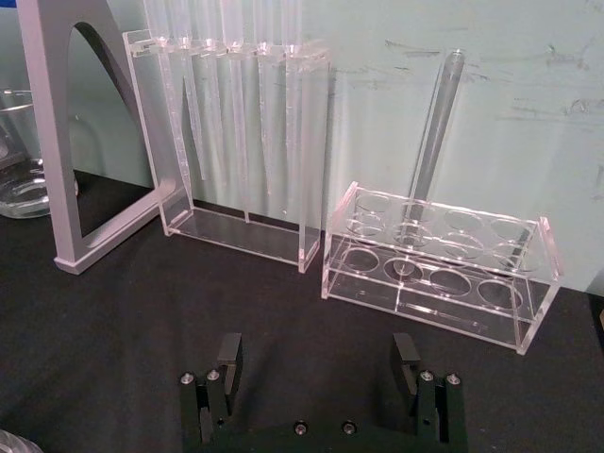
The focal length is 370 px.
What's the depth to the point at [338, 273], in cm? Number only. 32.8
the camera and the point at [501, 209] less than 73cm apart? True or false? True.
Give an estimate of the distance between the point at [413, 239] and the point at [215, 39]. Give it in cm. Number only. 23.4
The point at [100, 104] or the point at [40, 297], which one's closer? point at [40, 297]
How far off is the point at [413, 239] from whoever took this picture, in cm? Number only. 33.8
